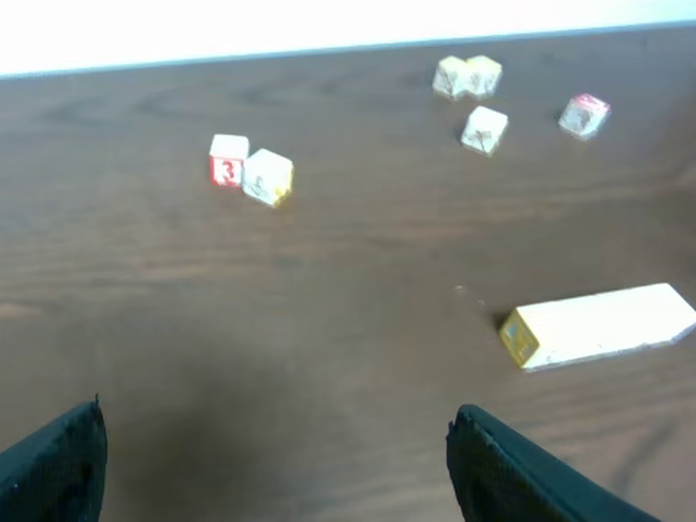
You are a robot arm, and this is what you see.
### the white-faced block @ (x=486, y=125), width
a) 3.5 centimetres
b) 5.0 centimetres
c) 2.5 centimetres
a)

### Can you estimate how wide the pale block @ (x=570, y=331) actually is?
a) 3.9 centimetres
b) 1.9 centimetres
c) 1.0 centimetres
a)

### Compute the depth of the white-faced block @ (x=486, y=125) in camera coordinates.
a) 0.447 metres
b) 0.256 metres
a)

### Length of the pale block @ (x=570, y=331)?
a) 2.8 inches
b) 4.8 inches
b)

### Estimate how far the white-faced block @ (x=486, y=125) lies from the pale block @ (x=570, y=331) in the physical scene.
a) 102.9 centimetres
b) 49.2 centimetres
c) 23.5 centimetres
c)

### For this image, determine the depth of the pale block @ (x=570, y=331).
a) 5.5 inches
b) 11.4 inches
b)

